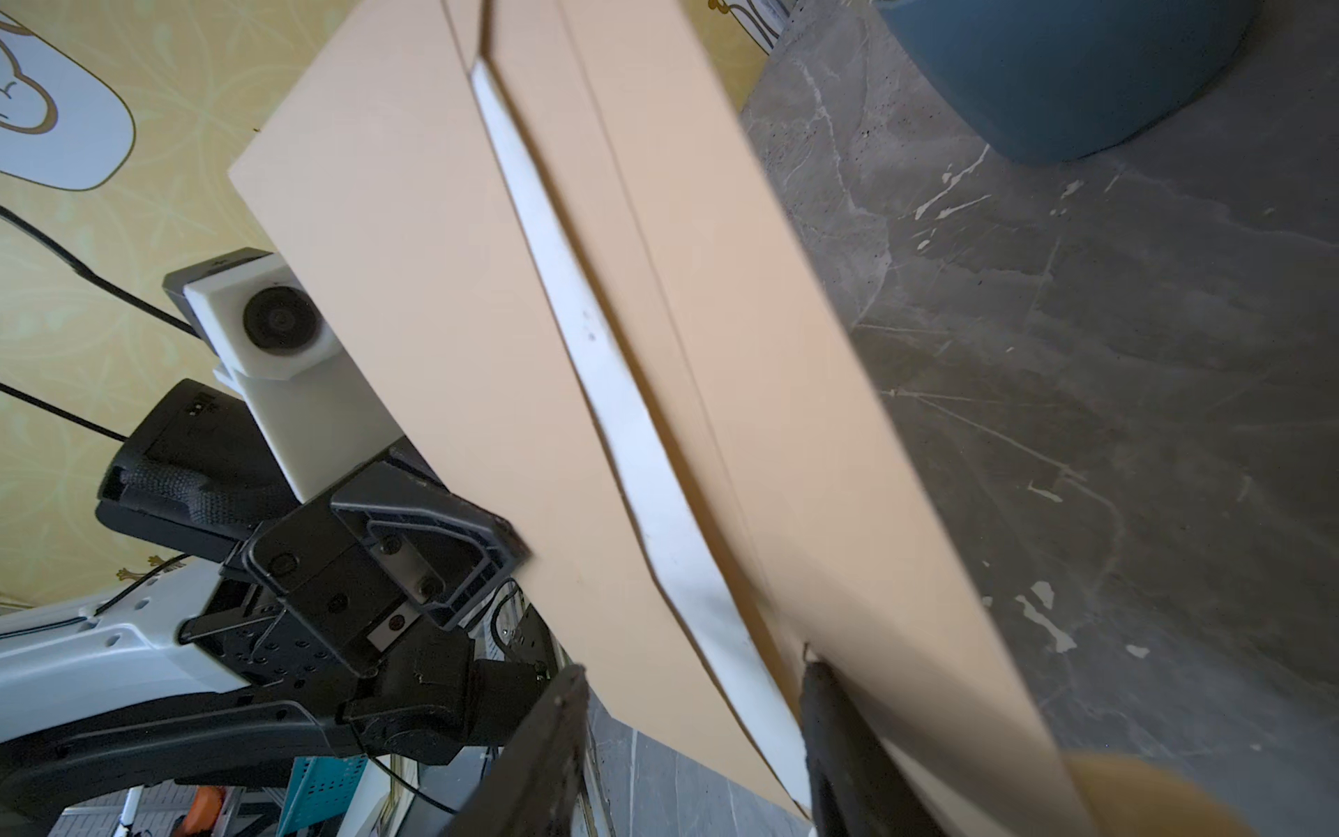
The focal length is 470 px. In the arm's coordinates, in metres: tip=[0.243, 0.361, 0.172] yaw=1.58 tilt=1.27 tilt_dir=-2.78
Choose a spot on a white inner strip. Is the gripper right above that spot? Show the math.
White inner strip: pixel (681, 559)
Going straight down, the gripper lands at: (774, 706)
Offset right in the picture ~ 0.001 m
Offset up in the picture ~ 0.025 m
Picture right, in the arm's axes = (cos(yaw), sin(yaw)) = (cos(1.58), sin(1.58)) = (-0.009, 1.000)
Picture up, in the arm's axes = (-sin(yaw), cos(yaw)) = (-1.000, -0.009)
Move = offset right * picture right + offset up * picture up = 0.001 * (-0.009, 1.000) + 0.025 * (-1.000, -0.009) = (-0.025, 0.001) m
Target = tip + move = (0.243, 0.361) + (-0.025, 0.001) = (0.218, 0.362) m
Distance to move = sqrt((-0.025)**2 + 0.001**2) = 0.025 m
Lined up (within 0.02 m)? 0.025 >= 0.02, so no
